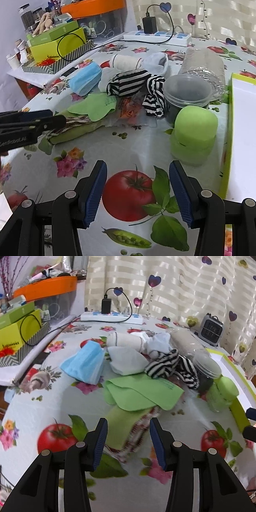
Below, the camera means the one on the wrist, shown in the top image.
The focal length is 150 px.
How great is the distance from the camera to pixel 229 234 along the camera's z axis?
4.52 inches

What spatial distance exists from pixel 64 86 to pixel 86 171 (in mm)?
274

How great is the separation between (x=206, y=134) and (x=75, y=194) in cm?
13.1

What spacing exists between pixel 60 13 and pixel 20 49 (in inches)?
11.68

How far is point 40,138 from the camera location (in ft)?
0.888

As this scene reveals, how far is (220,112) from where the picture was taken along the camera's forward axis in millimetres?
232

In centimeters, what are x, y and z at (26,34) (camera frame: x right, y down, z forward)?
(-71.3, -63.0, 73.9)

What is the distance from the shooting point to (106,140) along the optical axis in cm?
23.8

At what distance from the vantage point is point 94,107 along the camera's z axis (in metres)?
0.241

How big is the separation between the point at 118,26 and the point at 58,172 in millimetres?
707

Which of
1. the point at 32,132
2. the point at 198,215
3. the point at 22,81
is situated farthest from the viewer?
the point at 22,81

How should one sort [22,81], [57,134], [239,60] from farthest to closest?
[22,81]
[239,60]
[57,134]

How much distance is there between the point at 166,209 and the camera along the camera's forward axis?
15.6cm

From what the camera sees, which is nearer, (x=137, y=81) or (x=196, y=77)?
(x=196, y=77)

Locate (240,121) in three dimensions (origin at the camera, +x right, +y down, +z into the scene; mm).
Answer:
(187, -10, 209)

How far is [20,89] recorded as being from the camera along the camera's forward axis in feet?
3.036

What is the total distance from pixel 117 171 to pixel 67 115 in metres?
0.126

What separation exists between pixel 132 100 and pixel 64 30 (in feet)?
1.583

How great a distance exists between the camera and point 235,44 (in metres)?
0.421

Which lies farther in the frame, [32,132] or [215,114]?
[215,114]

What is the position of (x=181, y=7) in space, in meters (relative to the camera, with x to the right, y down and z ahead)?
(0.199, -0.464, 0.434)

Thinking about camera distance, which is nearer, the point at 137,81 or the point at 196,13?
the point at 137,81

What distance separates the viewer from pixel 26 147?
263 mm
